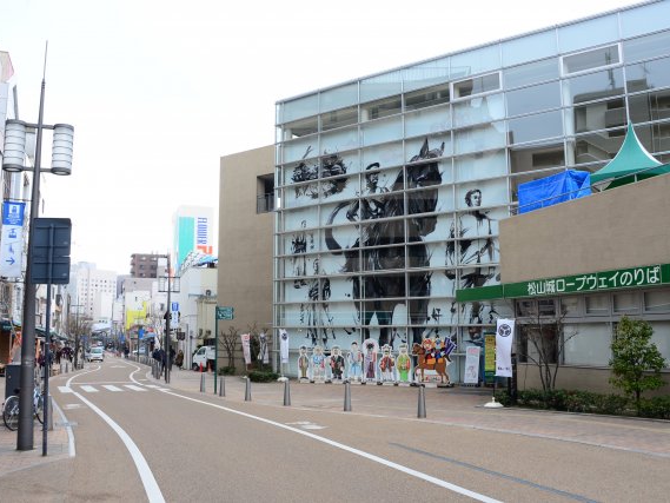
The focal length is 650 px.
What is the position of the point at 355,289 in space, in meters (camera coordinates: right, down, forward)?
(1.05, 1.98, 34.29)

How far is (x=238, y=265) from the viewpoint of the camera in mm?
45720

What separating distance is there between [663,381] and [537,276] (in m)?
5.64

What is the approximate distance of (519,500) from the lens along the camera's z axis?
24.6ft

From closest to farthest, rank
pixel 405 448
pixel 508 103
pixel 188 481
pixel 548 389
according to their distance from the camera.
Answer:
pixel 188 481
pixel 405 448
pixel 548 389
pixel 508 103

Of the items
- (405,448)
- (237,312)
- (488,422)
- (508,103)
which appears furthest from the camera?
(237,312)

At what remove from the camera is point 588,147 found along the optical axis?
27188 mm

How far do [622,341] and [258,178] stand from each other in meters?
33.3

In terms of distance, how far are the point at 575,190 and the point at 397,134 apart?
47.1 ft

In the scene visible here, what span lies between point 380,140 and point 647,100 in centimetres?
1287

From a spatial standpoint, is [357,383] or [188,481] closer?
[188,481]

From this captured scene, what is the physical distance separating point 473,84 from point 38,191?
905 inches

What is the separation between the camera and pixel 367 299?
110 ft

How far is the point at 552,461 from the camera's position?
10.2 meters

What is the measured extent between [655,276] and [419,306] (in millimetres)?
16001

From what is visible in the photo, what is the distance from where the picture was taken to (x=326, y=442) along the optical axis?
40.5ft

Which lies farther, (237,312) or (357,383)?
(237,312)

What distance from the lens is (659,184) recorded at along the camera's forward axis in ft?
53.8

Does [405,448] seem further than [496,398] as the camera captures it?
No

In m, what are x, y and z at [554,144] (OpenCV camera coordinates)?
(9.32, -4.56, 27.84)

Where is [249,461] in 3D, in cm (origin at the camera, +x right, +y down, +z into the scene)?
(-135, 329, 1025)

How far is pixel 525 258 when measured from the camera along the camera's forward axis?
21.5m

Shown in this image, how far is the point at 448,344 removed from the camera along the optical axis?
29930 millimetres
